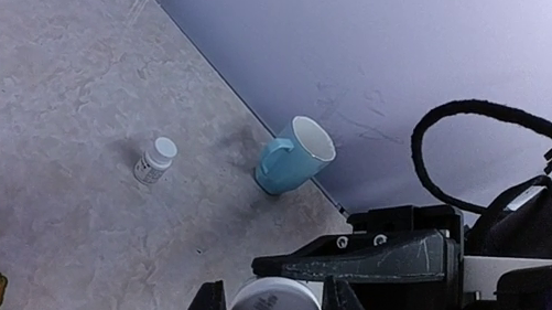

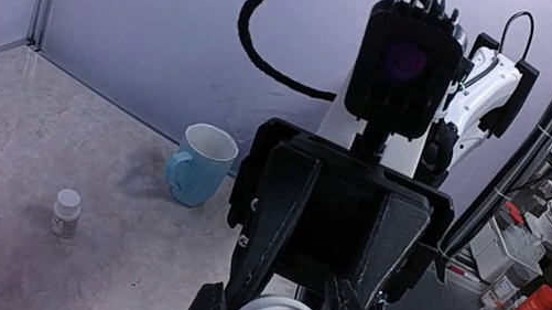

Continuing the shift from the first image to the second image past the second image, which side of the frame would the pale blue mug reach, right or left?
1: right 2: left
2: left

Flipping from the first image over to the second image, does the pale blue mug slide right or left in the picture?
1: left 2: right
1: left

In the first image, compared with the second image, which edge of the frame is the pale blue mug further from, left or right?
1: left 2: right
1: left

